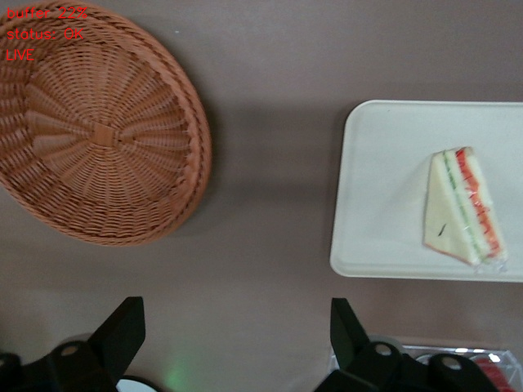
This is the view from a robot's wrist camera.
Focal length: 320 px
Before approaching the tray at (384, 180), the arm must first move 18 cm to the right and 3 cm up.
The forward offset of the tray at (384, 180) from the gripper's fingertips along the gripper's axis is 28 cm.
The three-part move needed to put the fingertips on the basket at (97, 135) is 21 cm to the left, 9 cm up and 27 cm forward.
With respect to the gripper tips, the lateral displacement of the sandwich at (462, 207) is 25 cm to the right.
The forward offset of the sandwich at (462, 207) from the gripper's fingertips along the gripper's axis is 22 cm.
